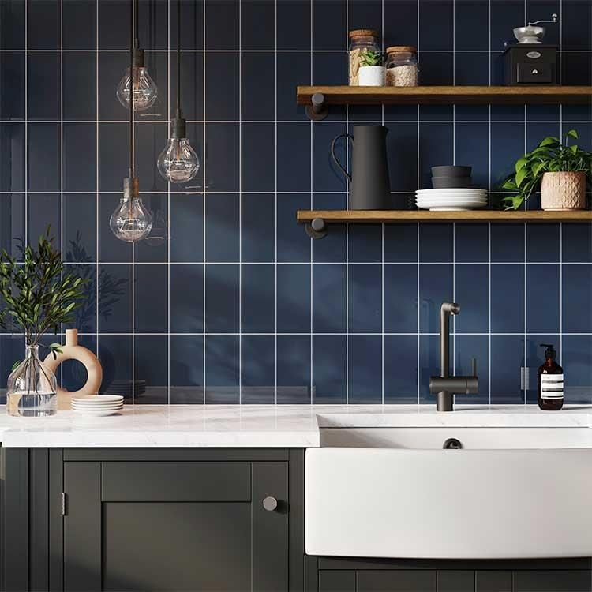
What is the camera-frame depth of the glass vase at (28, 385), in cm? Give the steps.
Edge pixels: (31, 344), (31, 416)
Physical size across the line of sight ≈ 20.9 cm
Size in the image = 416 − 344 = 72 px
Focal length ≈ 840 px
Distance = focal length × physical size ÷ size in the image = 840 × 20.9 ÷ 72 = 243.8 cm
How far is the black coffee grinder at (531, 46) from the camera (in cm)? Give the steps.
Edge pixels: (553, 13), (553, 84)
Physical size across the line of sight ≈ 22.2 cm
Size in the image = 84 − 13 = 71 px
Distance = focal length × physical size ÷ size in the image = 840 × 22.2 ÷ 71 = 262.6 cm
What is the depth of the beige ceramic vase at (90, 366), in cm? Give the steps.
Edge pixels: (67, 329), (88, 395)
Physical size across the line of sight ≈ 22.3 cm
Size in the image = √((88 − 67)² + (395 − 329)²) = 69 px
Distance = focal length × physical size ÷ size in the image = 840 × 22.3 ÷ 69 = 271.5 cm
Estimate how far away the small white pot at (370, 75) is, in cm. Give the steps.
Edge pixels: (357, 76), (385, 76)
Physical size across the line of sight ≈ 8.8 cm
Size in the image = 385 − 357 = 28 px
Distance = focal length × physical size ÷ size in the image = 840 × 8.8 ÷ 28 = 264.0 cm
